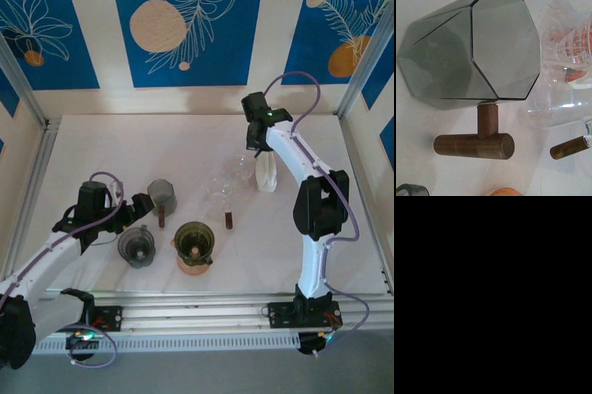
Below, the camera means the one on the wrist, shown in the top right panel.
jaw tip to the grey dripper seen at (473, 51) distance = 3.0 inches
